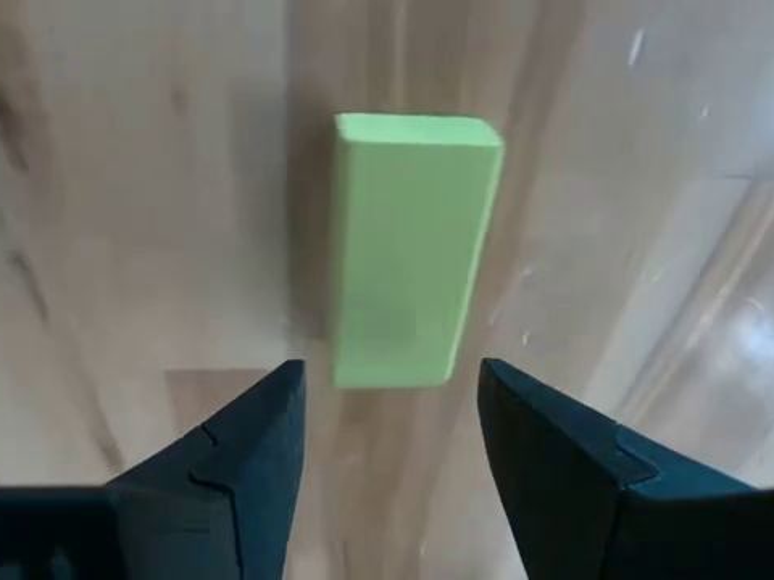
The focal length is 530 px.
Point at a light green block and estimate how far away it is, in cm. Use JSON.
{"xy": [420, 161], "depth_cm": 9.8}
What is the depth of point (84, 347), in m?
0.132
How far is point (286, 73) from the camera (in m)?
0.099
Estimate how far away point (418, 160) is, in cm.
9.8
